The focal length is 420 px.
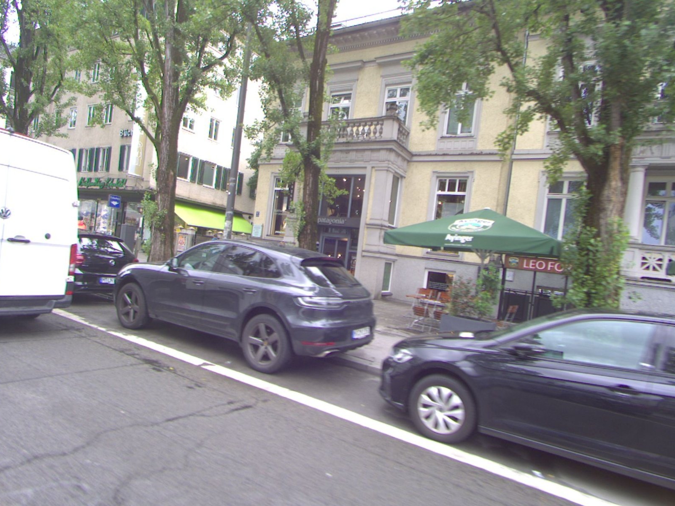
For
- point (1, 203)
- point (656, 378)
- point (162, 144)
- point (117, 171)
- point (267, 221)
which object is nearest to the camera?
point (656, 378)

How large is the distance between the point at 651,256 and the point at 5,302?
50.8 feet

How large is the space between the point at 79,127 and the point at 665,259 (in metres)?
34.9

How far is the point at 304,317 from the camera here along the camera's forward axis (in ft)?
16.7

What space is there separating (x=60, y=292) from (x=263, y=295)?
2928mm

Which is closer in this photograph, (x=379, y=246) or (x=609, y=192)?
(x=609, y=192)

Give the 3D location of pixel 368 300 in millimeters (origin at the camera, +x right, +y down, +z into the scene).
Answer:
(437, 650, 5836)

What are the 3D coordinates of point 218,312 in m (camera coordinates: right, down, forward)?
(-1.66, 0.80, 5.77)

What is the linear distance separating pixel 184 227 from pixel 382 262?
13.4 metres

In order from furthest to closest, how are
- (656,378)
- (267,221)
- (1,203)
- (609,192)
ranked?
1. (267,221)
2. (609,192)
3. (1,203)
4. (656,378)

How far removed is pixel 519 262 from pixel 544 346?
10143 millimetres

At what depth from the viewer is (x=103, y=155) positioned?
2899 cm

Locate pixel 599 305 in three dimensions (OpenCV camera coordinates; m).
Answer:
(4.63, 0.91, 7.40)

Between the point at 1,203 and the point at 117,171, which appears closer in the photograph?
the point at 1,203

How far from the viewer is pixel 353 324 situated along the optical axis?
5.38 metres

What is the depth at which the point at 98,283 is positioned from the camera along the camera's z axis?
823cm

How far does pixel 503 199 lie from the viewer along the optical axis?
1498cm

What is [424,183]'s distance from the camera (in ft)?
53.7

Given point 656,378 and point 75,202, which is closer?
point 656,378

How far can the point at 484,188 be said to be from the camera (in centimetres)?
1518

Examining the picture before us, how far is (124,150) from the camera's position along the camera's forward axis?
88.0ft

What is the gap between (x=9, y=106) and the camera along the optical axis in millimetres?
19740

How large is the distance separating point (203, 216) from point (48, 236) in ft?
72.3
